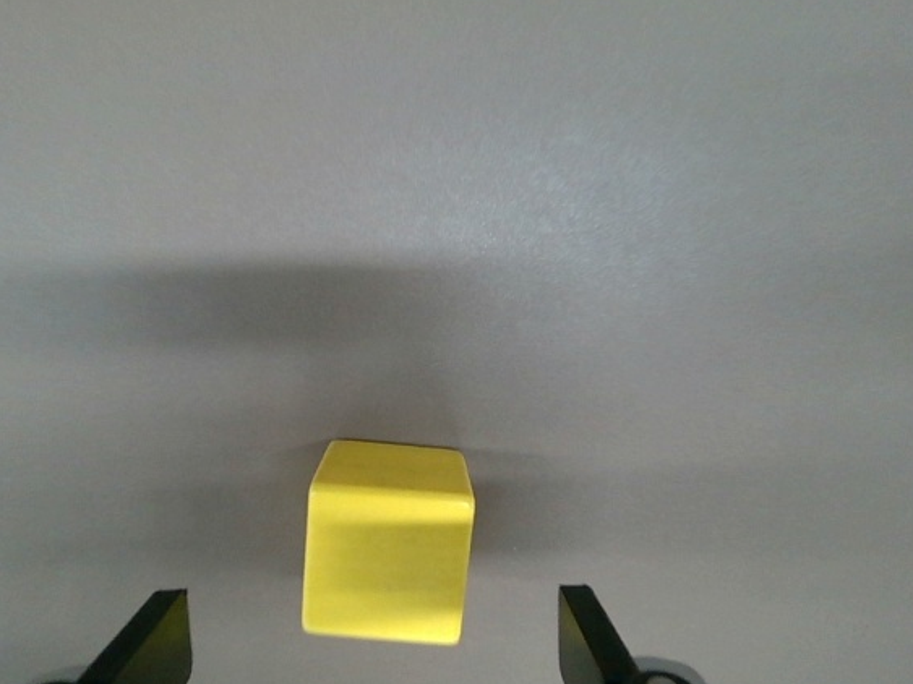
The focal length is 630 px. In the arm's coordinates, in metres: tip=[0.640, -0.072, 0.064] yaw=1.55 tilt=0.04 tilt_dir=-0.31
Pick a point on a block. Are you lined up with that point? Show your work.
Block: at (388, 545)
Spot straight below the gripper: (380, 550)
Gap right in the picture ≈ 0.002 m
Gap up in the picture ≈ 0.002 m
Picture right, in the arm's axes = (cos(yaw), sin(yaw)) = (cos(1.55), sin(1.55)) = (0.021, 1.000)
Picture up, in the arm's axes = (-sin(yaw), cos(yaw)) = (-1.000, 0.021)
Move = gap right × picture right + gap up × picture up = 0.002 × (0.021, 1.000) + 0.002 × (-1.000, 0.021) = (-0.002, 0.002) m
Goal = tip + move = (0.640, -0.072) + (-0.002, 0.002) = (0.638, -0.070) m
Distance to move = √((-0.002)² + 0.002²) = 0.003 m
Lined up (within 0.02 m)? 0.003 < 0.02, so yes
